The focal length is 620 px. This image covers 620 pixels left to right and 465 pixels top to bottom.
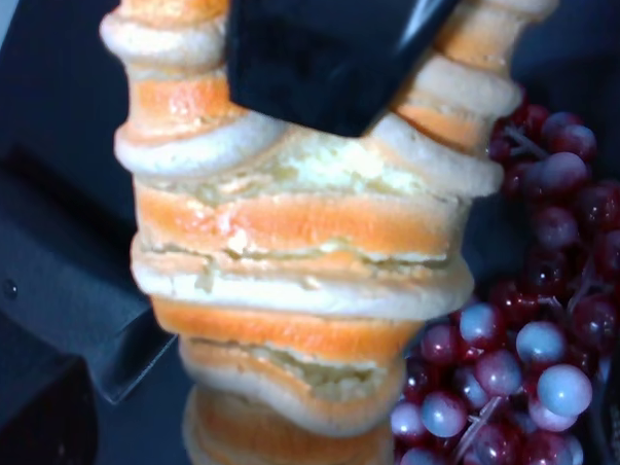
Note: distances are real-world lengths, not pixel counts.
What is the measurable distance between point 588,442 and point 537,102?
158mm

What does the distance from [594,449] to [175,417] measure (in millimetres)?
205

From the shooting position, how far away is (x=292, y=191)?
0.112 metres

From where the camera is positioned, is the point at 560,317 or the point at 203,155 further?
the point at 560,317

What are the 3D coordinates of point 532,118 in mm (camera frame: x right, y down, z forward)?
(103, -53, 291)

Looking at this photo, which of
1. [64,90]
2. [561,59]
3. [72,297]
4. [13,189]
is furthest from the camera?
[64,90]

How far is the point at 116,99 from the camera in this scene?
1.289 ft

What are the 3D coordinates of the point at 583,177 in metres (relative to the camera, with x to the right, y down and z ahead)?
(0.111, -0.022, 0.255)

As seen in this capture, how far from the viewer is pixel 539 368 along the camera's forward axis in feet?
0.782

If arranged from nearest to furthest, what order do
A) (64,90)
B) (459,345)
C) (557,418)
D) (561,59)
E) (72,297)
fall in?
(557,418) → (459,345) → (561,59) → (72,297) → (64,90)

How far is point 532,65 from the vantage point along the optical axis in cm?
31.0

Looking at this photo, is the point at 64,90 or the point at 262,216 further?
the point at 64,90

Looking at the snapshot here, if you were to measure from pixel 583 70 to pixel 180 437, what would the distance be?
0.274 m

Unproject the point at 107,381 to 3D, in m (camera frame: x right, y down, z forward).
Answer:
(-0.109, 0.080, 0.339)

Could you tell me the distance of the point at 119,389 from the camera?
0.343 metres

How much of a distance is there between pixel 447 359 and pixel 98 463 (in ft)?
0.671

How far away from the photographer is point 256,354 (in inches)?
4.71

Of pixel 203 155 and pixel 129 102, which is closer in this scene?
pixel 203 155

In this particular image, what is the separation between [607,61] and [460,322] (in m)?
0.147

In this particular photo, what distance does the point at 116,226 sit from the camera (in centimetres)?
37.3

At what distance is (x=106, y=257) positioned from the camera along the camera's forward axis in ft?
1.107

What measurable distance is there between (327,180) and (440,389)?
17.8 centimetres

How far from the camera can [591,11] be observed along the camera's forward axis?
0.305 metres
